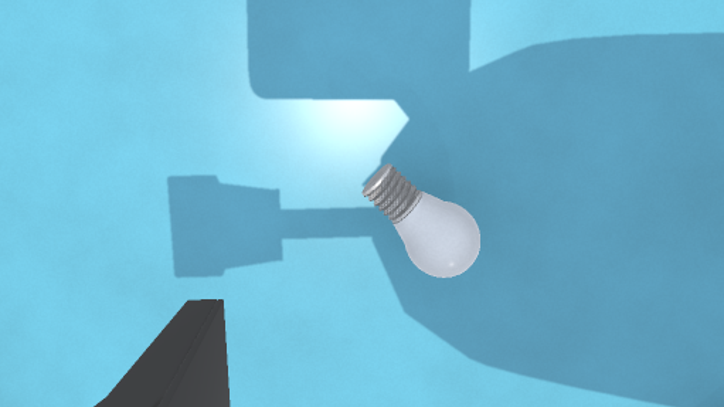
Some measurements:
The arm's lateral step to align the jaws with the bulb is 0.7 cm left.
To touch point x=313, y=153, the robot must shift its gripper 4.2 cm left, 2.4 cm up and 8.3 cm forward.
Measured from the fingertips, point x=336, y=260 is 9.1 cm away.
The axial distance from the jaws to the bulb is 6.2 cm.
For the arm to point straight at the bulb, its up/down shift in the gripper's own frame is 0.5 cm up.
